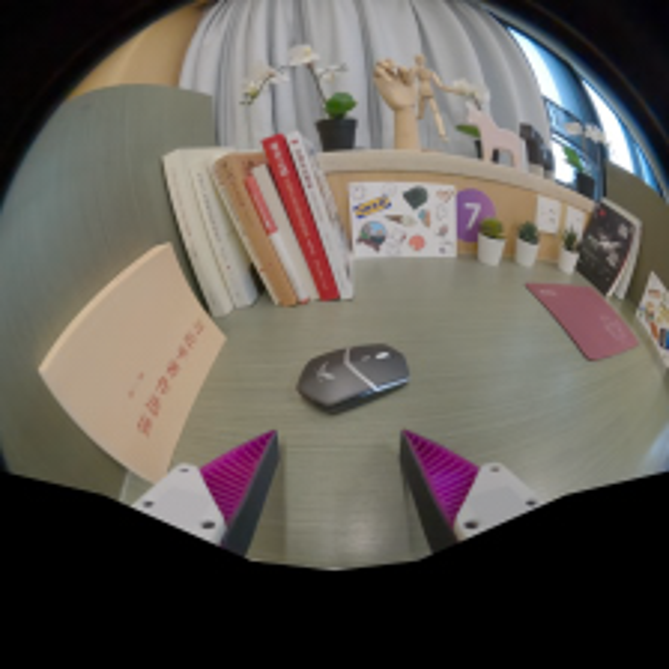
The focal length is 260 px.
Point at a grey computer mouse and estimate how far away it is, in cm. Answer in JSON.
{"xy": [353, 374], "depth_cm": 22.7}
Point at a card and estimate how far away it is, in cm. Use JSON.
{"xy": [404, 216], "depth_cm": 45.0}
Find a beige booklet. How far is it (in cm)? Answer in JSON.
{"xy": [135, 353], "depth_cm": 18.8}
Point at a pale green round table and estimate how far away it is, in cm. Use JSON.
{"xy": [449, 383], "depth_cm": 24.0}
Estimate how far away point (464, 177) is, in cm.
39.8
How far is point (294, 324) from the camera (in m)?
0.35
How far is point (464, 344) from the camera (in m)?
0.28
